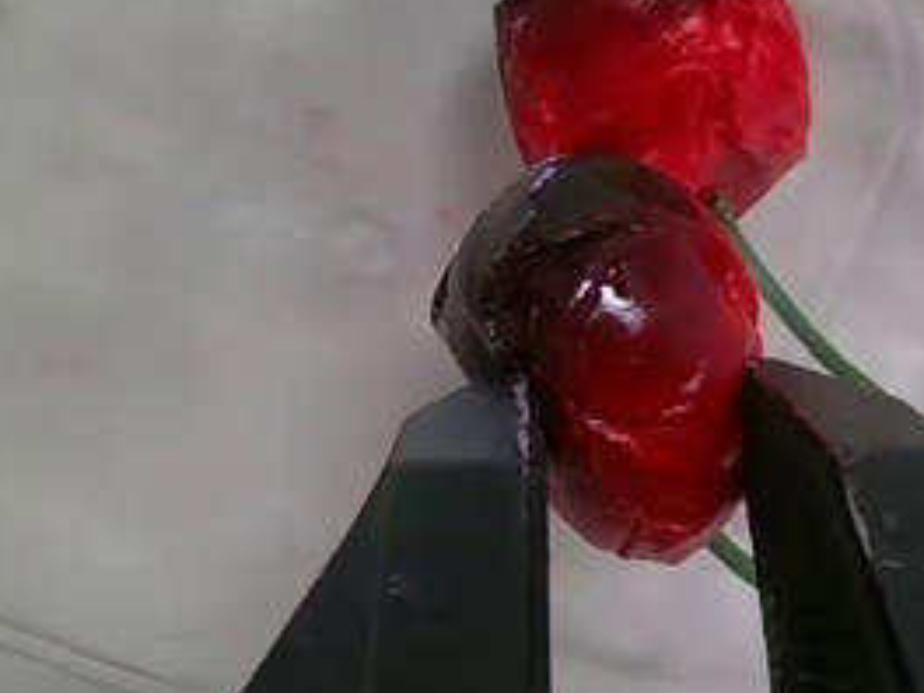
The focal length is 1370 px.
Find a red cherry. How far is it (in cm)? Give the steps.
Pixel: (645, 47)
Endpoints: (497, 12), (807, 84)
Span in pixels = sqrt((807 - 497)^2 + (84 - 12)^2) = 318 px
Physical span: about 2.9 cm
Distance from the camera = focal length * physical span / span in pixels = 1370 * 2.9 / 318 = 12.5 cm
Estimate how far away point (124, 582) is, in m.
0.146
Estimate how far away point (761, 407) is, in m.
0.092
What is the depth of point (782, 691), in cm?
8.1
